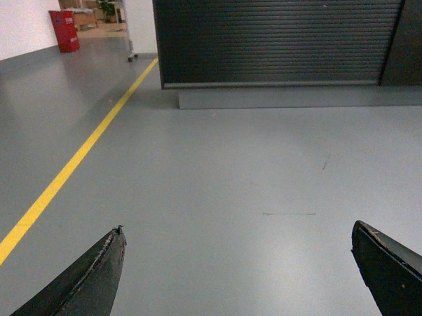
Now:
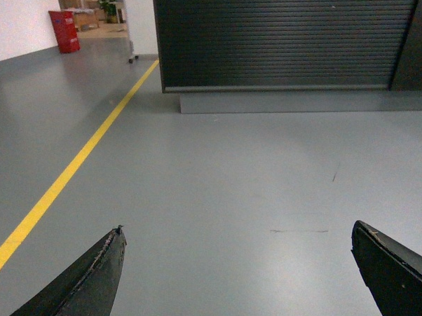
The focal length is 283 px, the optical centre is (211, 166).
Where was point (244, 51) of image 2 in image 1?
[240, 48]
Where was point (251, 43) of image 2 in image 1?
[246, 40]
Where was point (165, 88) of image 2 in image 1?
[164, 85]
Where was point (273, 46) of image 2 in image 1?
[268, 44]
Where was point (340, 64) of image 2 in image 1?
[332, 61]
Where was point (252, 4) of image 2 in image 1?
[247, 3]
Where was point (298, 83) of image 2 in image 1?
[292, 79]
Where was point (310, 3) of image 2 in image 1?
[303, 2]
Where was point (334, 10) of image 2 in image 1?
[325, 9]
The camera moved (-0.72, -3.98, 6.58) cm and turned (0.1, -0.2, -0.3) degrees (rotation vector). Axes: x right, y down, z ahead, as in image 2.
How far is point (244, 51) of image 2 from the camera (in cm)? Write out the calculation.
Same point in image 1: (240, 48)
Lens distortion: small
Corrected for the turn = (240, 48) rotated by (-0.1, 0.2, 0.3) degrees = (242, 49)
Disparity in x = 242 - 244 = -2 px, too small to triangulate
Estimated depth: about 154.7 cm
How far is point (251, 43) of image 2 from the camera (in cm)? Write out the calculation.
Same point in image 1: (246, 40)
Lens distortion: small
Corrected for the turn = (246, 40) rotated by (-0.1, 0.2, 0.3) degrees = (248, 41)
Disparity in x = 248 - 251 = -3 px, too small to triangulate
Estimated depth: about 152.6 cm
